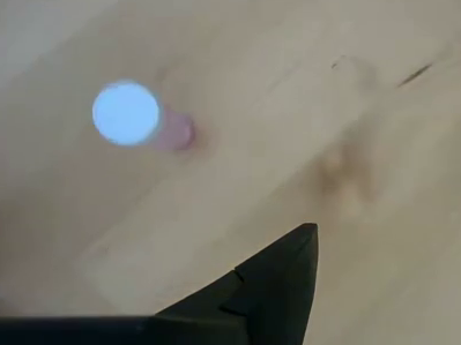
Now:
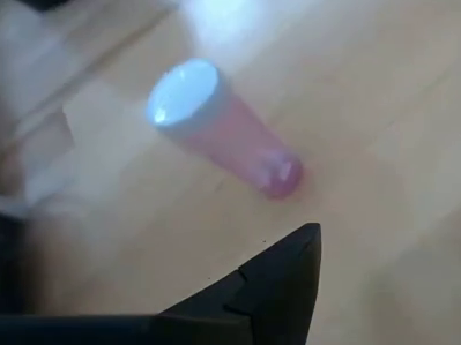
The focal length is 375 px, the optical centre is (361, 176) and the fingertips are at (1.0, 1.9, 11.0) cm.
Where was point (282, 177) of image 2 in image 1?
[183, 140]
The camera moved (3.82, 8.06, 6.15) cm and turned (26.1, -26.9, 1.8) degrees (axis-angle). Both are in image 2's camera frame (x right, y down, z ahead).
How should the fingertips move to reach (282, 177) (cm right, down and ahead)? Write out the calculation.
In image 1: (183, 140)
Lens distortion: small
With the camera's turn undone = (183, 140) rotated by (-26.1, 26.9, -1.8) degrees = (371, 318)
Disparity in y = 318 - 177 = 141 px
Pixels from centre = 318 - 176 = 142 px
Depth = (focal length * move down - pixels from centre * move ahead) / disparity = (375 * 8.06 - 142 * 6.15) / 141 = (3022.5 - 873.3) / 141 = 2149.2 / 141 = 15.2 cm
Right of the camera = (x - centre x) * depth / focal length = (282 - 361) * 15.2 / 375 = -3.2 cm
Down from the camera = (y - centre y) * depth / focal length = (177 - 176) * 15.2 / 375 = 0.0 cm
Offset = (right, down, depth) - fingertips = (-3.2, 0.0, 15.2) - (1.0, 1.9, 11.0) = (-4.2, -1.9, 4.2) cm
Between the fingers? no
